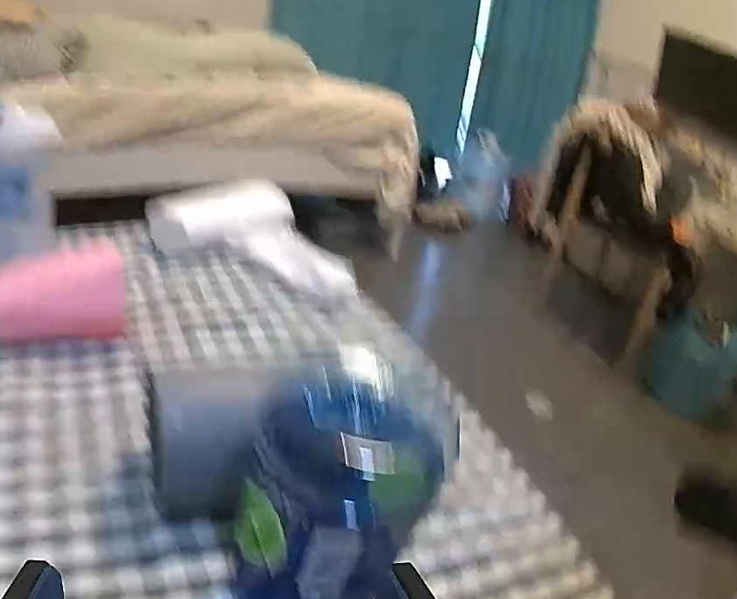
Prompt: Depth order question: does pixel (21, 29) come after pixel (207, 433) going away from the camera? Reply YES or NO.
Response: YES

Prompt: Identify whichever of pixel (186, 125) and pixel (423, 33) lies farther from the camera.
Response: pixel (423, 33)

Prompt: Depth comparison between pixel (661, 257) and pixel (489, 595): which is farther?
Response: pixel (661, 257)

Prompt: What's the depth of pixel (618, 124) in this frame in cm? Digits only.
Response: 166

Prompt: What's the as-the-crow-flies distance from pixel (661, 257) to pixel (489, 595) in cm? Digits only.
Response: 170

